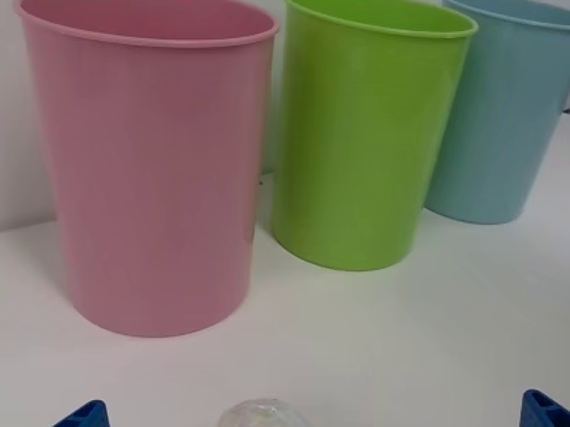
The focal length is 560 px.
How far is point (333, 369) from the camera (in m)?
0.416
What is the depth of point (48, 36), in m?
0.304
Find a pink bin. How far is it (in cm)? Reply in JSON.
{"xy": [153, 130], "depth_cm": 33.0}
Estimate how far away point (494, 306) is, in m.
0.508
